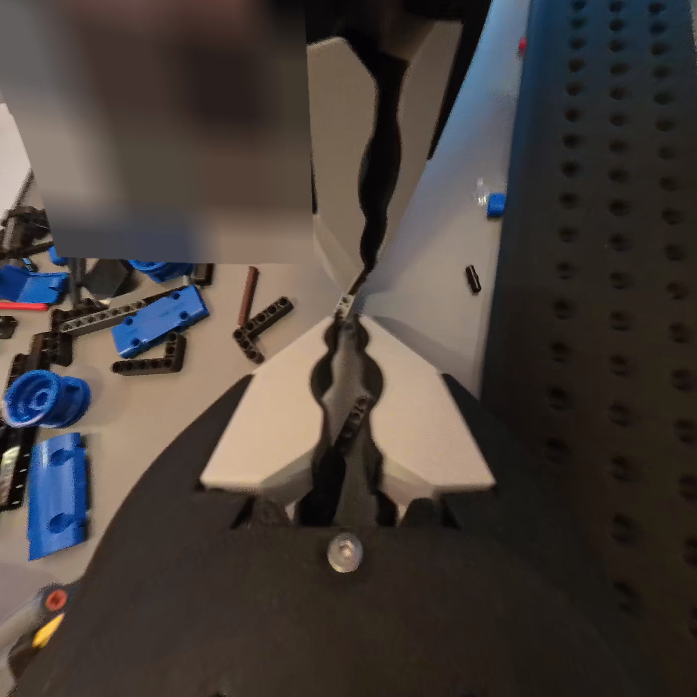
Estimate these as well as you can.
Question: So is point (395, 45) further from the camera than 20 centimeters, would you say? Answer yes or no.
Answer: no

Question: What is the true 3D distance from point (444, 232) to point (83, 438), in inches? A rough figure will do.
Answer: 10

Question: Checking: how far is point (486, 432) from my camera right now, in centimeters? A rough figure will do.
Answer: 8

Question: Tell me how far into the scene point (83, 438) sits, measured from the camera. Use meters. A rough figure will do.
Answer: 0.17

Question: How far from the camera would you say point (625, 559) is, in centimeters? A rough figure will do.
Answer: 11

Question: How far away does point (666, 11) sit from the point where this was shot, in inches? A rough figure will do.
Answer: 8

